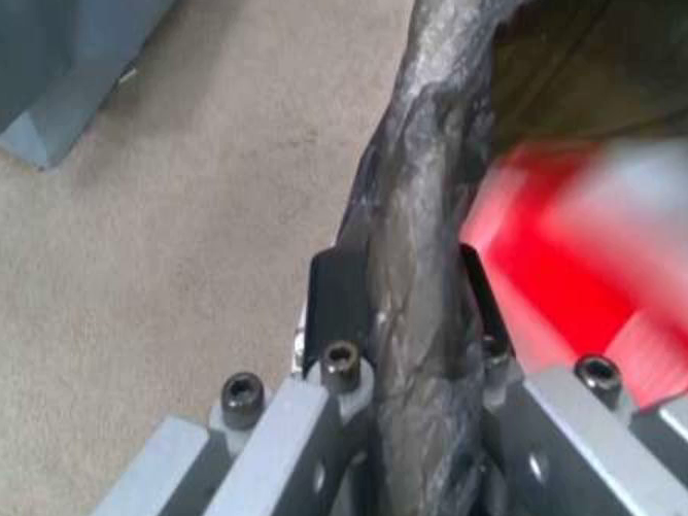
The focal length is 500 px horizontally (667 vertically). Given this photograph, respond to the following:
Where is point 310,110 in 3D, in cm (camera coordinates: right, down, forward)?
(-3.8, -12.1, 54.8)

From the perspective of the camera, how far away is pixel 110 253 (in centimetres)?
44.8

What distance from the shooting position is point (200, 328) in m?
0.43

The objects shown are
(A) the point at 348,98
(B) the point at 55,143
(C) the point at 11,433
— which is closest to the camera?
(C) the point at 11,433

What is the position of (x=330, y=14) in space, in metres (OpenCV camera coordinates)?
(-0.018, -0.225, 0.613)

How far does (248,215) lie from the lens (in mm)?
484

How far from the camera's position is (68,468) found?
373 millimetres

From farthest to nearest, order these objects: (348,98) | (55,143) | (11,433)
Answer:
(348,98)
(55,143)
(11,433)

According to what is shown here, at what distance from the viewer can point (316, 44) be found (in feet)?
1.94

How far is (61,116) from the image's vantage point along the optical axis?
449mm

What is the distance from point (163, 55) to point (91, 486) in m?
0.34

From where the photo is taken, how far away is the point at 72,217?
0.46 meters

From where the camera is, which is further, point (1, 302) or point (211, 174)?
point (211, 174)

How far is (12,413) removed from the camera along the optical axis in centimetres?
38.2

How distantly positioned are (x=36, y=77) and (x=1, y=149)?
0.19 meters

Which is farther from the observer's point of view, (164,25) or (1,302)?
(164,25)

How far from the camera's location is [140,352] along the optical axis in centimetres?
41.6

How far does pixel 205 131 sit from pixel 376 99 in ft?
0.63

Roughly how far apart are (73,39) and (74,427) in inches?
8.47

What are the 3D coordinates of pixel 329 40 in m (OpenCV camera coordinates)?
(-0.019, -0.195, 0.595)

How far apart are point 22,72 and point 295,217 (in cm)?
24.3

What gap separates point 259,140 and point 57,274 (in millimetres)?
209
